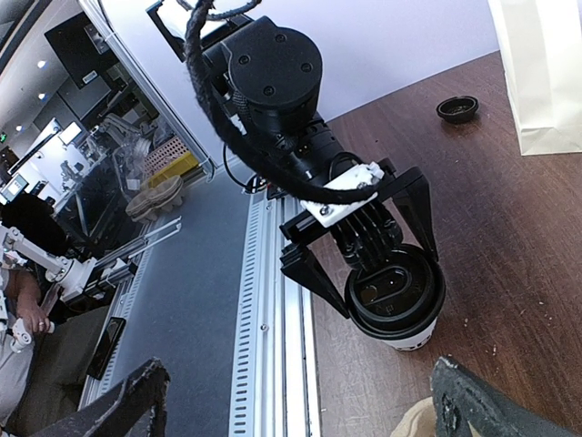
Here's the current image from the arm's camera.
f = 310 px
Based on the hand-eye camera, up or down to aim at the paper bag at column 536, row 43?
Answer:
Up
Which side would I find the paper bag at column 536, row 43 on relative to my fingers, left or right?
Answer:
Right
How far past the fingertips, in the pointing direction, is the paper bag at column 536, row 43?
Answer:
Around 269 mm
